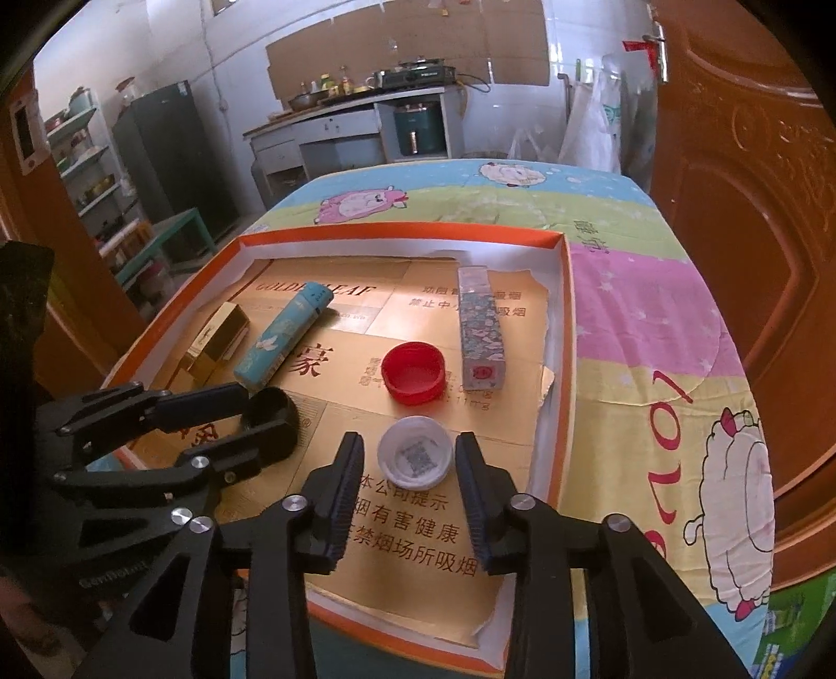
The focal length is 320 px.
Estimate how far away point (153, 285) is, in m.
1.455
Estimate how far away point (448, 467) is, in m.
0.121
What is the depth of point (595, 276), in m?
0.202
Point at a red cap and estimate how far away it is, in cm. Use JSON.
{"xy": [413, 366], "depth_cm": 15.9}
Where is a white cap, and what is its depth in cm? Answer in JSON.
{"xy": [416, 448], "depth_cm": 12.8}
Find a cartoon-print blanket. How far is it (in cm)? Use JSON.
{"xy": [669, 448], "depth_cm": 11.5}
